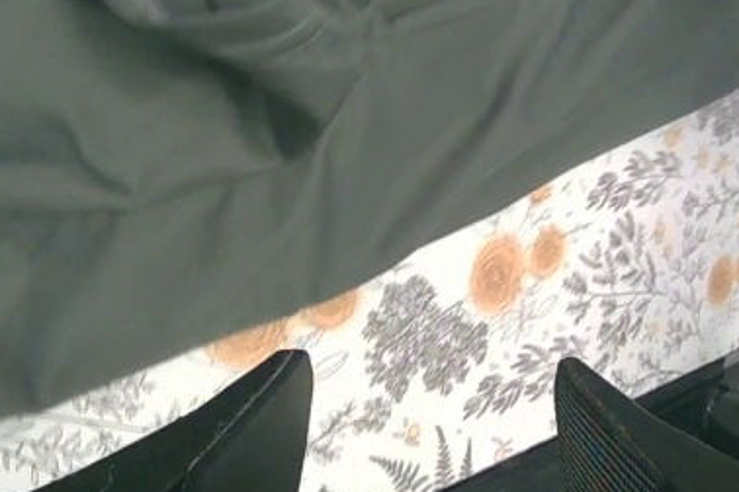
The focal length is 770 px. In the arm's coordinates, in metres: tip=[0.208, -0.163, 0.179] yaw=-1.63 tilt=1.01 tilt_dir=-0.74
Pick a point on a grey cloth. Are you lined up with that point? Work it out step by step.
Grey cloth: at (219, 53)
Where the gripper would land if lowered vertically: (106, 278)
Error right in the image ~ 0.021 m
Error up in the image ~ 0.070 m
Image right, in the arm's axes = (cos(yaw), sin(yaw)) = (cos(-1.63), sin(-1.63)) = (-0.059, -0.998)
Image up, in the arm's axes = (-sin(yaw), cos(yaw)) = (0.998, -0.059)
Move = error right * image right + error up * image up = 0.021 * (-0.059, -0.998) + 0.070 * (0.998, -0.059) = (0.069, -0.025) m
Goal = tip + move = (0.208, -0.163) + (0.069, -0.025) = (0.277, -0.188) m
Distance to move = sqrt(0.069**2 + (-0.025)**2) = 0.073 m
Lined up (within 0.02 m)? 0.073 >= 0.02, so no
